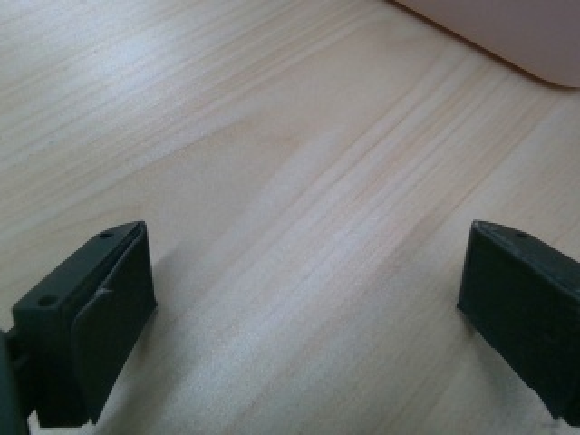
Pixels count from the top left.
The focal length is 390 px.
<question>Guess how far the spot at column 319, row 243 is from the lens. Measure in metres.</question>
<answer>around 0.111 metres</answer>
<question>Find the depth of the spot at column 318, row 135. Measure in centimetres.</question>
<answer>around 12.9 centimetres</answer>
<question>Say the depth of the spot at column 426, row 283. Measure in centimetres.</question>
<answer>around 10.6 centimetres</answer>
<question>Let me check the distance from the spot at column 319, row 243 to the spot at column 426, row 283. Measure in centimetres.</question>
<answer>around 3.0 centimetres</answer>
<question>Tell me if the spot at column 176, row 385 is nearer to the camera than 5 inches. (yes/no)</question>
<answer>yes</answer>
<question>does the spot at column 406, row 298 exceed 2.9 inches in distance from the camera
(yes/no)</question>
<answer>yes</answer>
